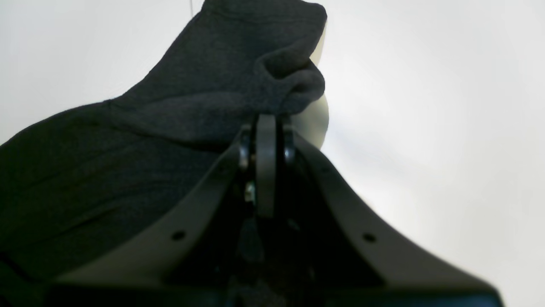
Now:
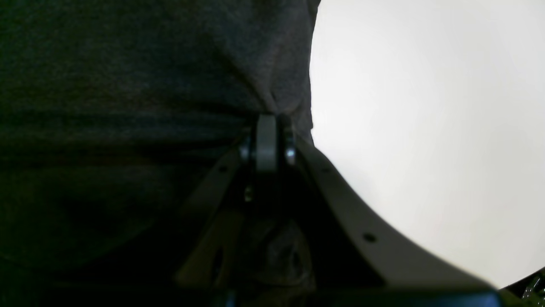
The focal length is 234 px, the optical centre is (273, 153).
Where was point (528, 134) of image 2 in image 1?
out of view
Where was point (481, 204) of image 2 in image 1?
out of view
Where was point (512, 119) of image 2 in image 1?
out of view
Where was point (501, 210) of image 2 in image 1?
out of view
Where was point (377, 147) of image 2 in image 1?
out of view
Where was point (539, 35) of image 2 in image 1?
out of view
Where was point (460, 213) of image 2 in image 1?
out of view
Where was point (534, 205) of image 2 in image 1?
out of view
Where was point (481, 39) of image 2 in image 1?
out of view
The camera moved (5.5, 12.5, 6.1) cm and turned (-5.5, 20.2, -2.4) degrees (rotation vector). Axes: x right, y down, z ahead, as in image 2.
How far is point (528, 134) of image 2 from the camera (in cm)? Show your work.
Same point in image 1: out of view, so can't triangulate
Depth: about 18.1 cm
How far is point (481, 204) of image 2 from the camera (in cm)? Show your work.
Same point in image 1: out of view, so can't triangulate
Depth: about 17.8 cm
